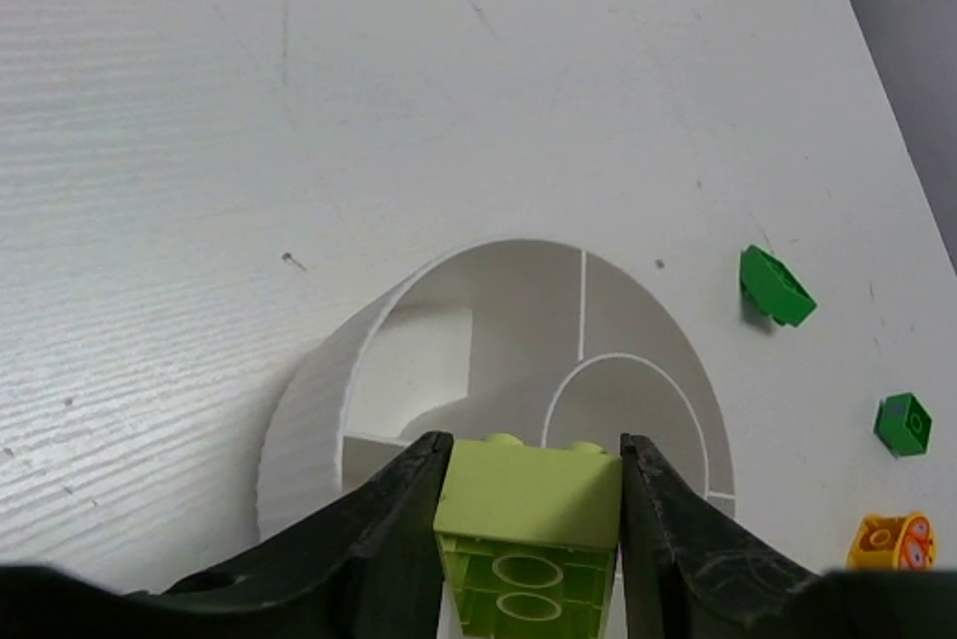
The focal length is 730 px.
1. If you nudge a selection box from the lime-green brick at (528, 517) to the small green block at (770, 286) on this image using arrow keys, do you press left or right?
A) left
B) right
B)
2. Which statement about distance from the camera is true: the lime-green brick at (528, 517) is nearer or the small green block at (770, 286) is nearer?
A) the lime-green brick is nearer
B) the small green block is nearer
A)
3. If the photo were rotated 180 degrees, which side of the lime-green brick at (528, 517) would the small green block at (770, 286) be on, left or right?
A) left
B) right
A)
4. Scanning this photo from bottom to top, which do you reach first, the small green block at (770, 286) or the lime-green brick at (528, 517)?
A) the lime-green brick
B) the small green block
A)
